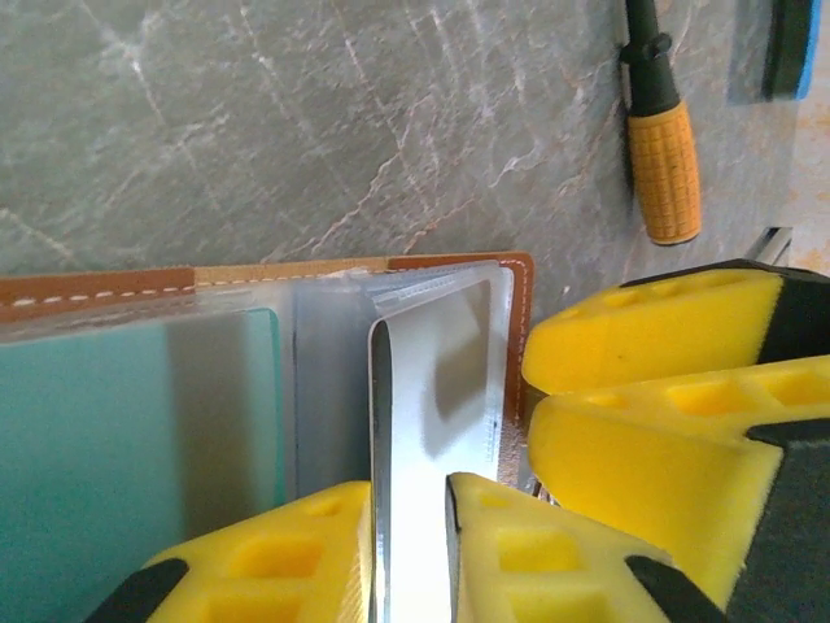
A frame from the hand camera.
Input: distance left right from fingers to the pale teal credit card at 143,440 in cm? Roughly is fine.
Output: Left 4 cm.
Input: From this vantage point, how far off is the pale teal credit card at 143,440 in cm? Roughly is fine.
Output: Roughly 7 cm.
